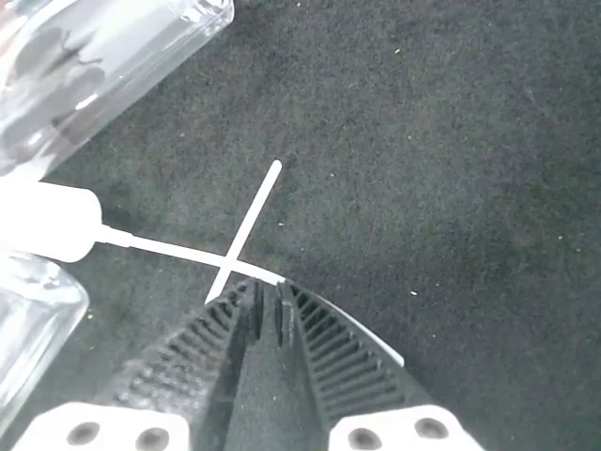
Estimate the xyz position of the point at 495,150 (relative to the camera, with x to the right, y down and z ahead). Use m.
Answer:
(0.067, -0.023, 0.143)

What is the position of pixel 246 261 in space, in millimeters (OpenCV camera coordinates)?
(-16, 14, 145)

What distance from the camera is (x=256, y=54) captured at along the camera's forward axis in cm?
15.4

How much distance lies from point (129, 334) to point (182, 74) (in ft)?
0.31

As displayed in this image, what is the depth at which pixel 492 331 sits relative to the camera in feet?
0.46

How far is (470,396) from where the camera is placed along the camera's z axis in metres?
0.14

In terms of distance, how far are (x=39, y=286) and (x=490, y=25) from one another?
177 mm

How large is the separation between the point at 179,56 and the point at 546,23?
127 mm

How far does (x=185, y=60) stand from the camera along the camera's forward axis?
0.16 meters

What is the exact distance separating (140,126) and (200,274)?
0.06 meters

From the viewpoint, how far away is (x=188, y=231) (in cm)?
14.7

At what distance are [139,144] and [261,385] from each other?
0.308 ft

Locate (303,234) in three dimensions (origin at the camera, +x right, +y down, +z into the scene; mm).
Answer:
(3, 5, 142)

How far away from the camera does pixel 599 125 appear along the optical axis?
13.6 cm

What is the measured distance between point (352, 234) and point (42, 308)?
0.357 ft

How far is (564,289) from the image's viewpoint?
5.43 inches

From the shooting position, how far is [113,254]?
0.486ft

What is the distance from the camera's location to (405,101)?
148mm
